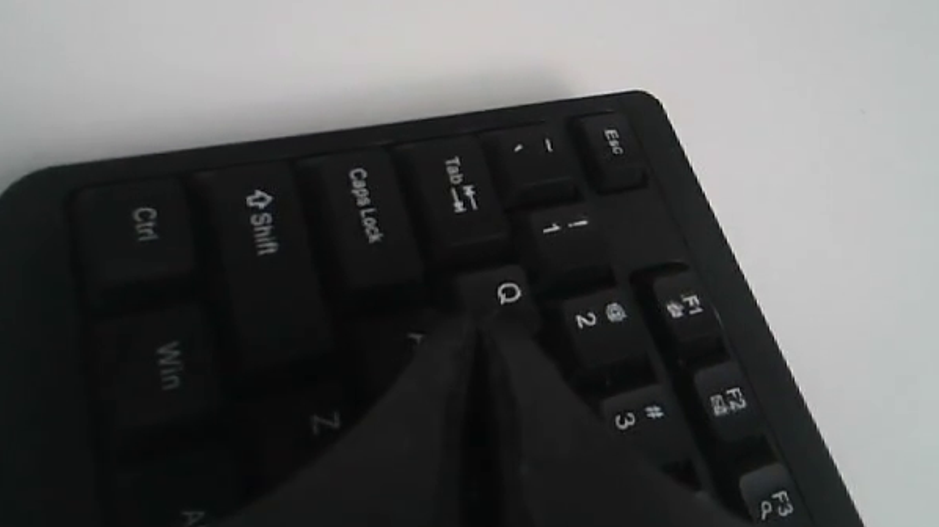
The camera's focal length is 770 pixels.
**Tell the distance of the fingers tips to the keyboard near (197,314). Report lengths in centimeters.**
It measures 4.8cm.

